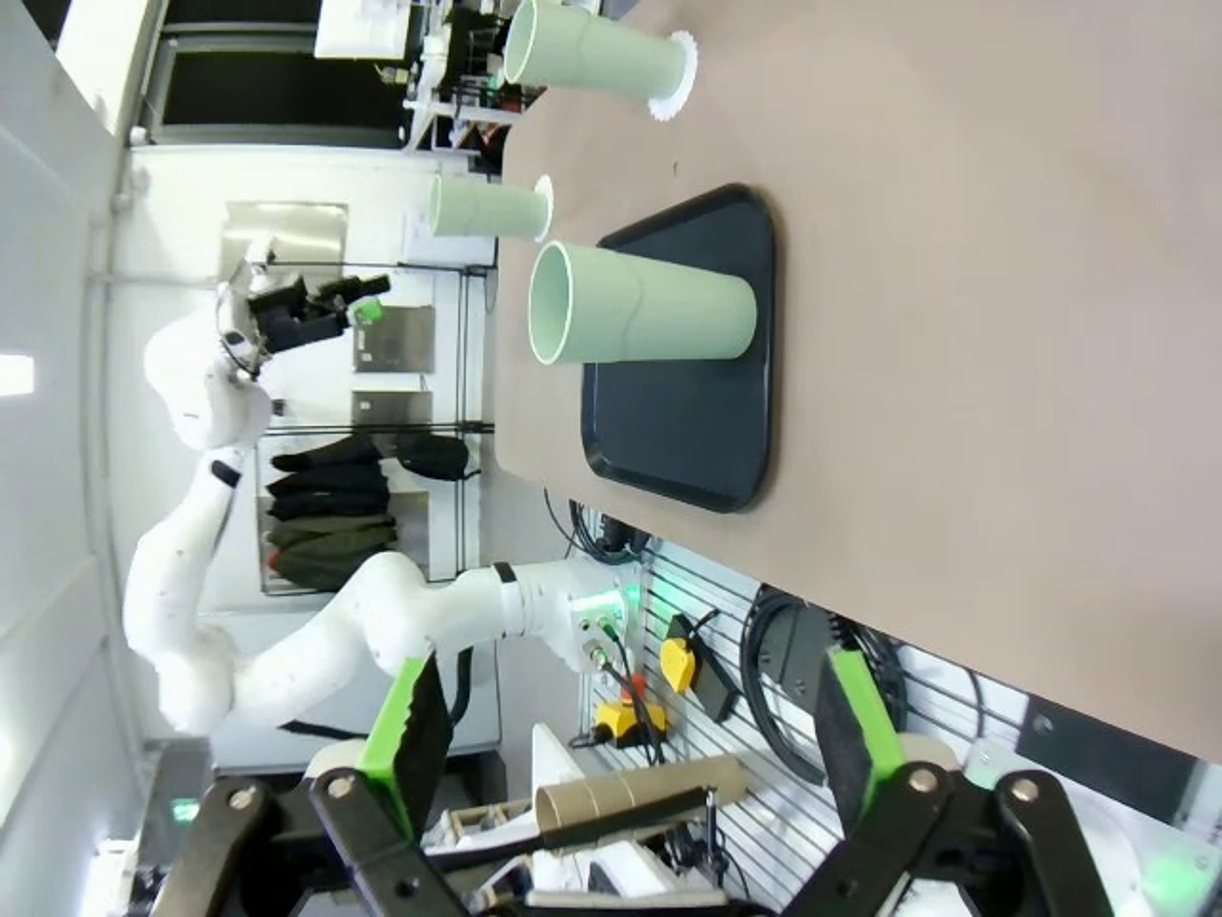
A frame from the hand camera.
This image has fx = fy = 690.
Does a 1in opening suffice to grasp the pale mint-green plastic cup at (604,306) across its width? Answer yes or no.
No
